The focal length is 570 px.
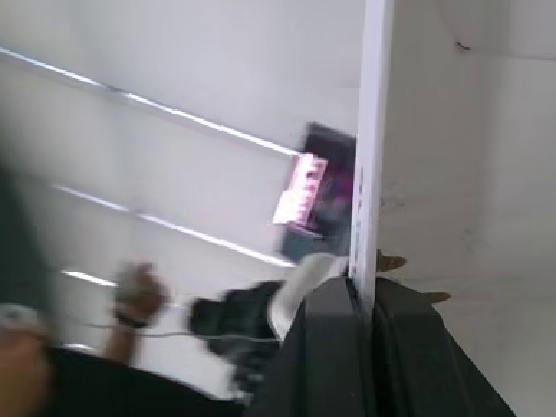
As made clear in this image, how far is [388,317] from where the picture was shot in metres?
0.078

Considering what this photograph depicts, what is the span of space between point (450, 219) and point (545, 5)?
59 millimetres

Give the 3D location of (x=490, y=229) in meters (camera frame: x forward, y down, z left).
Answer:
(0.132, 0.005, -0.050)

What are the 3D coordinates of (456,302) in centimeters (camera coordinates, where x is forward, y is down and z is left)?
(13.2, 2.2, -4.2)

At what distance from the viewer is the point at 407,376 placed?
6.7cm

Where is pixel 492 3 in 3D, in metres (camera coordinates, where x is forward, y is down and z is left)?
(0.138, -0.049, -0.052)

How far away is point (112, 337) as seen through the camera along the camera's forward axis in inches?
35.31

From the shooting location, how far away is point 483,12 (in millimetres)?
137

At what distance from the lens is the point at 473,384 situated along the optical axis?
67 mm

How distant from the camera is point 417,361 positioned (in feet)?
0.226

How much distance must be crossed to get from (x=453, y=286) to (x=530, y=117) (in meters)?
0.045

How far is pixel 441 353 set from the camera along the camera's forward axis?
2.78 inches

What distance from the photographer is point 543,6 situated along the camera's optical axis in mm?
139

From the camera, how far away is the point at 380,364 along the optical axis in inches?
2.91
